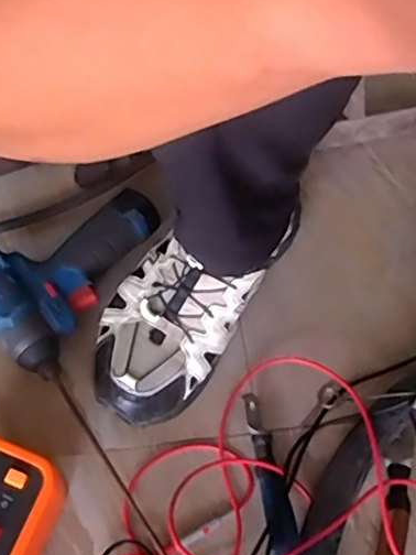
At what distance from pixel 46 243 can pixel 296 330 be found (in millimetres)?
265

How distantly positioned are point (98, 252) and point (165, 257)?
7.4cm

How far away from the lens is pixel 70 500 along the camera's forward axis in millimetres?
516

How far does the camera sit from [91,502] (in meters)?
0.52

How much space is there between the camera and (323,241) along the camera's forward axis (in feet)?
2.13

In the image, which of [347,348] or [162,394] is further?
[347,348]

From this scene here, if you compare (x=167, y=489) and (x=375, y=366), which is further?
(x=375, y=366)

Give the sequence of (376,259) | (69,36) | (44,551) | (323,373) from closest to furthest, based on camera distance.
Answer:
(69,36) → (44,551) → (323,373) → (376,259)

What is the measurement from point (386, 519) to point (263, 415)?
0.12m

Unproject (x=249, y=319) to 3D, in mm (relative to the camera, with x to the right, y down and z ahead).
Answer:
(37, 39, 589)

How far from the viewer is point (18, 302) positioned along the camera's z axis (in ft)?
1.79

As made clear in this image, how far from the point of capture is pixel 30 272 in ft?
1.87

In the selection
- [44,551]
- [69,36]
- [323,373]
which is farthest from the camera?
[323,373]

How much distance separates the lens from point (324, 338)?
59.8cm

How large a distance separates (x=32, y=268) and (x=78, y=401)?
0.421 feet

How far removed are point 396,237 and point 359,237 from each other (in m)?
0.04

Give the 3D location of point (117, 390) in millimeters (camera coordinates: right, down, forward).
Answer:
(-74, 91, 509)

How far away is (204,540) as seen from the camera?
51.0 cm

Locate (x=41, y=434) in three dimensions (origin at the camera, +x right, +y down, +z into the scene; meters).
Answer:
(-0.144, 0.135, 0.538)

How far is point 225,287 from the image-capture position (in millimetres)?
521

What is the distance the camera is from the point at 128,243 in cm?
60.2

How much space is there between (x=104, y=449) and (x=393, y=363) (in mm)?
271

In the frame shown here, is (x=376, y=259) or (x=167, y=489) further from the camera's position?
(x=376, y=259)
